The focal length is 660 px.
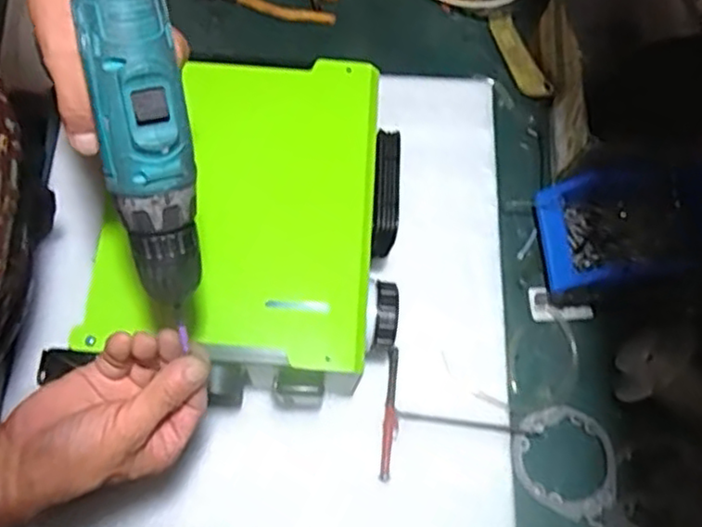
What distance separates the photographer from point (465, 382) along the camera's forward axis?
26.84 inches

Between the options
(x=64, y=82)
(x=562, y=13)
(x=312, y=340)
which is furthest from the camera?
(x=562, y=13)

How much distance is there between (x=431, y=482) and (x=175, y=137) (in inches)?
17.29

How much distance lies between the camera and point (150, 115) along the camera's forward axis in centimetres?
34.1

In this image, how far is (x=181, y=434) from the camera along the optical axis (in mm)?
439

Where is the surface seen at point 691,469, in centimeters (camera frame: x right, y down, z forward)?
(32.1, 19.5, 64.4)

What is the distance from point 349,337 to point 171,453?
0.18 meters

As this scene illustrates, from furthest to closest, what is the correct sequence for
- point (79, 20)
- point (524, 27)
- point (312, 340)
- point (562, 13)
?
point (524, 27), point (562, 13), point (312, 340), point (79, 20)

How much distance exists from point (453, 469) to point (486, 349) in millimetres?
128

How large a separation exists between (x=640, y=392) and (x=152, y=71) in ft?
1.80

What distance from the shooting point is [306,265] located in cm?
56.3

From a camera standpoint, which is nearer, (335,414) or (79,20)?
(79,20)

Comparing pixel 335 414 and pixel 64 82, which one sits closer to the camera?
pixel 64 82

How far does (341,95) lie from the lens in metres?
0.62

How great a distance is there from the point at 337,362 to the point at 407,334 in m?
0.17

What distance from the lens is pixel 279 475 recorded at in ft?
2.10

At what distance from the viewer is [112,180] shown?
35.5 cm

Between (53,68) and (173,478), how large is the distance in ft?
1.36

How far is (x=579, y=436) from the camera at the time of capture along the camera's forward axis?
68.1cm

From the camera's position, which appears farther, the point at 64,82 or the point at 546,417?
the point at 546,417

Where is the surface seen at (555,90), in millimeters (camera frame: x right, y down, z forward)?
(239, -203, 789)

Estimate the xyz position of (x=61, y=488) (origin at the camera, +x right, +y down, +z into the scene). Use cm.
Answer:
(-17.1, 13.3, 38.0)

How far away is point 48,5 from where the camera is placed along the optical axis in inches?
14.05
